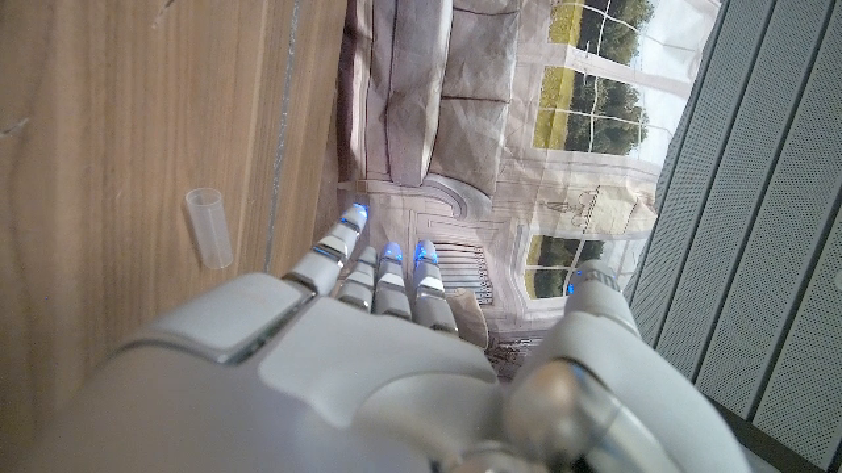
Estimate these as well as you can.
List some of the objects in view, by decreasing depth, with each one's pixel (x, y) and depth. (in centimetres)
1. gray perforated metal panel: [741, 33], 129.0 cm
2. gray perforated metal panel: [721, 206], 124.7 cm
3. printed fabric backdrop: [528, 141], 64.4 cm
4. clear plastic tube: [204, 205], 22.3 cm

